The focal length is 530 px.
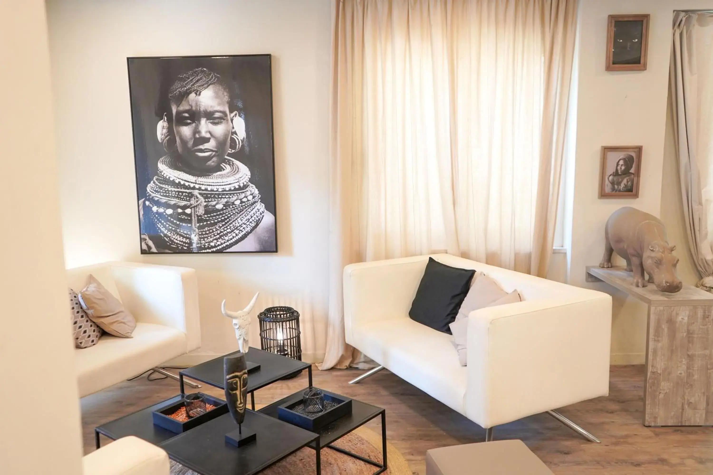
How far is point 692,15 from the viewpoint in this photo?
3412 mm

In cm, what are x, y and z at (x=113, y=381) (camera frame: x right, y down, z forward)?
(-128, 76, 282)

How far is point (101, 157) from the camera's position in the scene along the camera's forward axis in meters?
3.65

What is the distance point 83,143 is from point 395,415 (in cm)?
273

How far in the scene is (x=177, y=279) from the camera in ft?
10.8

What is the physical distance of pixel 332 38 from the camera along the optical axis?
345cm

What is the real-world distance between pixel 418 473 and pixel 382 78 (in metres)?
2.38

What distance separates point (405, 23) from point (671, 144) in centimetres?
195

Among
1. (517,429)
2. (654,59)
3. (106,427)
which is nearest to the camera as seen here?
(106,427)

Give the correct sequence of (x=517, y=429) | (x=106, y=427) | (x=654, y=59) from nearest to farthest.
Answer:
(x=106, y=427) < (x=517, y=429) < (x=654, y=59)

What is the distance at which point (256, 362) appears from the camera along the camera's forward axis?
2729 millimetres

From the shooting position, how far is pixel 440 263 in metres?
3.36

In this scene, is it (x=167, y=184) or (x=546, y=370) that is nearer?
(x=546, y=370)

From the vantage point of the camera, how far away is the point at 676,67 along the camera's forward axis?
11.3ft

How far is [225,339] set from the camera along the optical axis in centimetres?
381

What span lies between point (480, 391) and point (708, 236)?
235 centimetres

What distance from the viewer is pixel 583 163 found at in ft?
11.5

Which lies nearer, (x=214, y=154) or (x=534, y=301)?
(x=534, y=301)

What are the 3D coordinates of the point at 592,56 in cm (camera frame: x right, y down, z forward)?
(150, -116, 341)

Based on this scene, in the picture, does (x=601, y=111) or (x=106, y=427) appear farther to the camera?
(x=601, y=111)

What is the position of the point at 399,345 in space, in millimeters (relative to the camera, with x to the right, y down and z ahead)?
(230, 585, 2885)

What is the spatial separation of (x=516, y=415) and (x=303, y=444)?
0.98m

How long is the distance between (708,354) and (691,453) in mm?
496
